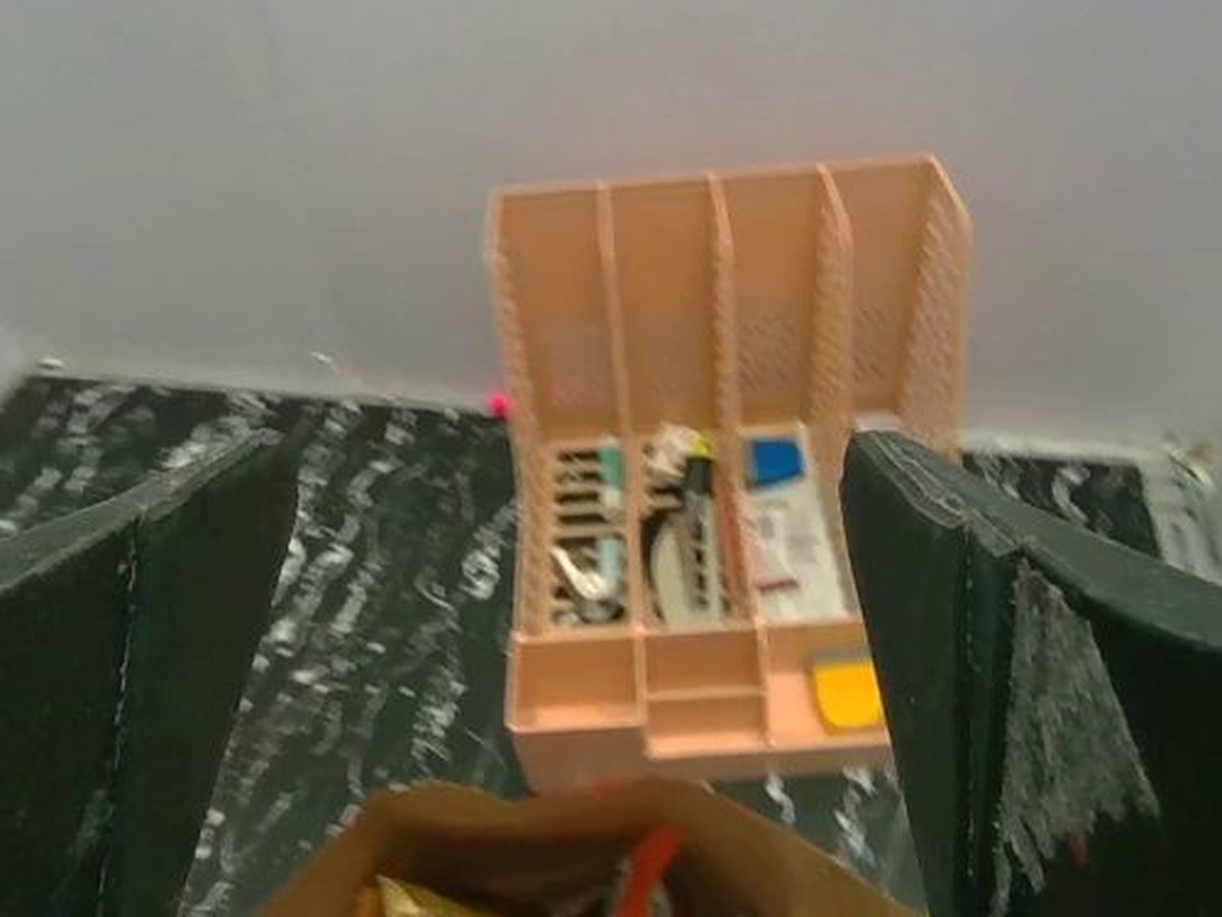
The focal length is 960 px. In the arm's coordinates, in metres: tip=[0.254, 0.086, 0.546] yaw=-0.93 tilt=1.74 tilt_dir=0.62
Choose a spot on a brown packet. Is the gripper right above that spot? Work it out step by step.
Brown packet: at (470, 844)
Spot straight below the gripper: below the picture
Offset right in the picture ≈ -0.088 m
Offset up in the picture ≈ 0.077 m
Picture right, in the arm's axes = (cos(yaw), sin(yaw)) = (cos(-0.93), sin(-0.93)) = (0.598, -0.802)
Picture up, in the arm's axes = (-sin(yaw), cos(yaw)) = (0.802, 0.598)
Move = offset right × picture right + offset up × picture up = -0.088 × (0.598, -0.802) + 0.077 × (0.802, 0.598) = (0.009, 0.117) m
New position = tip + move = (0.254, 0.086) + (0.009, 0.117) = (0.263, 0.203) m
Length of the move = √(0.009² + 0.117²) = 0.117 m
Lined up (within 0.02 m)? 0.117 ≥ 0.02, so no
